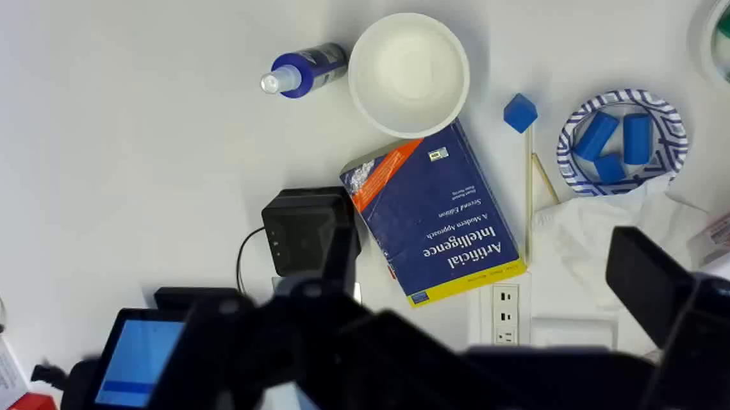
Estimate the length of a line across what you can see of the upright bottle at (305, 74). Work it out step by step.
Actual size ≈ 4.5 cm
Opposite edges: (294, 52), (313, 89)
Size in pixels = √((313 − 294)² + (89 − 52)²) = 42 px
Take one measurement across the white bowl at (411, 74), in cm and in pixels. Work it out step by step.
Actual size ≈ 16.1 cm
Opposite edges: (363, 32), (455, 118)
Size in pixels = √((455 − 363)² + (118 − 32)²) = 126 px
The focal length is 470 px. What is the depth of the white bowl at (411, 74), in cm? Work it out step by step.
Depth = focal length × actual size ÷ size in pixels = 470 × 16.1 ÷ 126 = 60.1 cm
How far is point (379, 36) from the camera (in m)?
0.616
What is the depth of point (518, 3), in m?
0.590
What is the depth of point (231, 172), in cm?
77.2
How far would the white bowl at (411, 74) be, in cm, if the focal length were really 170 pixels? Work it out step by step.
Depth = focal length × actual size ÷ size in pixels = 170 × 16.1 ÷ 126 = 21.7 cm
